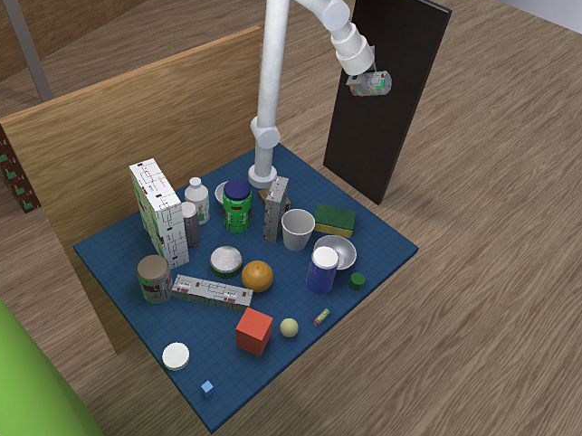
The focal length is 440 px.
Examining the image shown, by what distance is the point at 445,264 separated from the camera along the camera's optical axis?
2.308 m

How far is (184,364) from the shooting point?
94.4cm

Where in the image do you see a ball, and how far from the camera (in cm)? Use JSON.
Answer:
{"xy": [289, 327], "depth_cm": 99.6}

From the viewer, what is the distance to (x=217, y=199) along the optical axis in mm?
1237

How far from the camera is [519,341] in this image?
2059 millimetres

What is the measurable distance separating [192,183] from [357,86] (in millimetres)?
505

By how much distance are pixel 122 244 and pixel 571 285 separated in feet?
7.265

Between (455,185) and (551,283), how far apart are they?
29.36 inches

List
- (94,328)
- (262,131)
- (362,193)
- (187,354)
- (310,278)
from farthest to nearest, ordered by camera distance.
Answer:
(362,193) → (94,328) → (262,131) → (310,278) → (187,354)

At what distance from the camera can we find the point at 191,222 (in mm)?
1079

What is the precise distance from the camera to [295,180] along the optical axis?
4.486 ft

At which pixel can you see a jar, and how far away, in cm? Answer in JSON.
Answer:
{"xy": [237, 205], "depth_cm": 111.8}

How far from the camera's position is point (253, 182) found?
1315 mm

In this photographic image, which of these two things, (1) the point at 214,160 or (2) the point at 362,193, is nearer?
(1) the point at 214,160

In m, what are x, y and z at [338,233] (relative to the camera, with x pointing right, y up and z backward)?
(0.131, -0.044, -1.230)

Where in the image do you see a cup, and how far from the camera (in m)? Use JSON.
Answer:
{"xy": [297, 225], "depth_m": 1.205}

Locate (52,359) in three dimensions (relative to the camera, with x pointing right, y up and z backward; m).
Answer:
(-0.999, -0.592, -1.782)

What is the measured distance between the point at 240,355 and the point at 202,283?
0.194 m

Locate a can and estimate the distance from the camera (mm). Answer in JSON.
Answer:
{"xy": [225, 261], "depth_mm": 1102}

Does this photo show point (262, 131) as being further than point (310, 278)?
Yes

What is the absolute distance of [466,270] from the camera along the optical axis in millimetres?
2298
